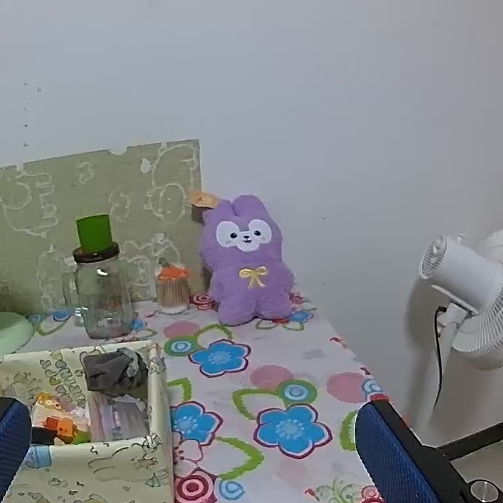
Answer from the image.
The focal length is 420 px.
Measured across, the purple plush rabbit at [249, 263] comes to thirteen centimetres.
